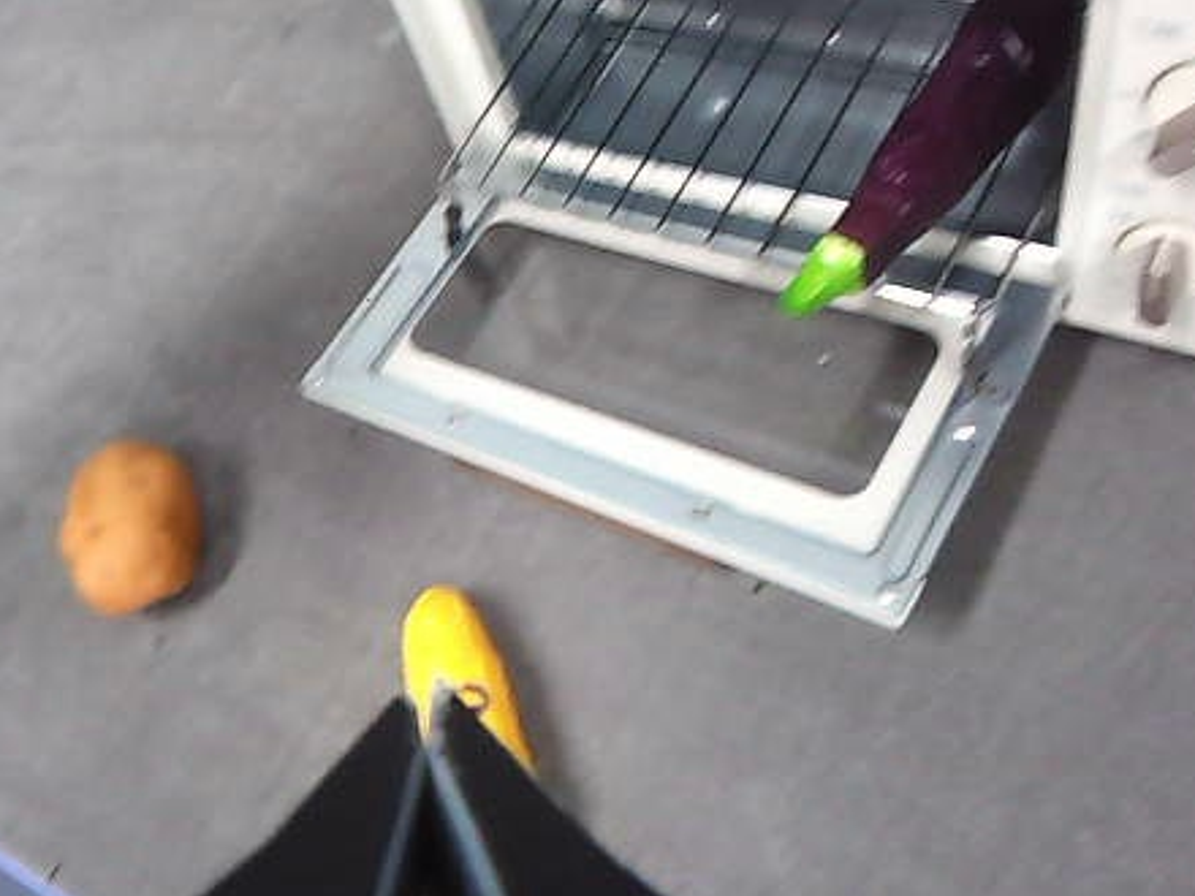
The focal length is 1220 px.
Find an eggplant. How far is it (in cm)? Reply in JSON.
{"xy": [1003, 61], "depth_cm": 45.0}
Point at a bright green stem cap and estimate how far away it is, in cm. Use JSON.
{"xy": [829, 275], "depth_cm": 45.6}
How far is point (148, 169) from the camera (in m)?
0.762
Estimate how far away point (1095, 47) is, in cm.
38.5
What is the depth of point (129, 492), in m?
0.567
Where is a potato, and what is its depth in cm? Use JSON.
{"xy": [129, 528], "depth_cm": 55.9}
